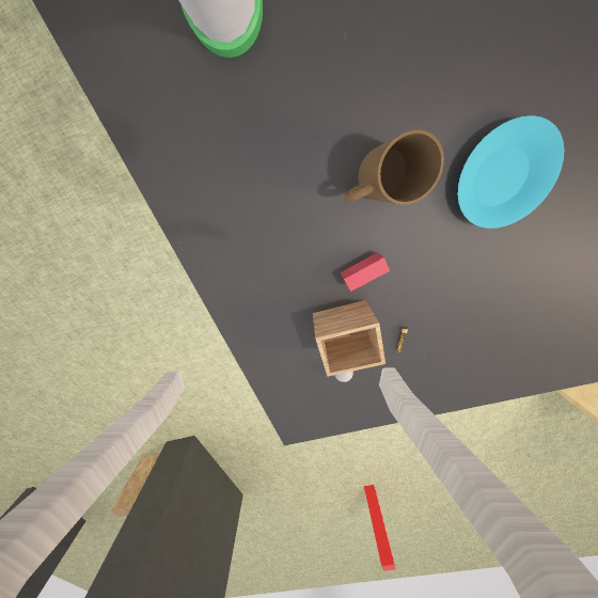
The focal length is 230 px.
<question>To aim straight at the plate at (510, 172), how far up or down in the gripper frame should the gripper travel?</question>
<answer>115 mm up</answer>
<question>my fingertips and the block at (365, 271): how far apart?</question>
<answer>288 mm</answer>
<question>The mug at (400, 170) is the target. How far do I shift sideways and vertically to align?</question>
<answer>162 mm to the right; 118 mm up</answer>
<question>Looking at the gripper, is the spot at pixel (329, 150) off to its left or its right?</question>
<answer>right</answer>
<question>In the wrist view, how should the gripper be shifted to sit in line with the spot at pixel (408, 11)?</question>
<answer>140 mm to the right; 281 mm up</answer>
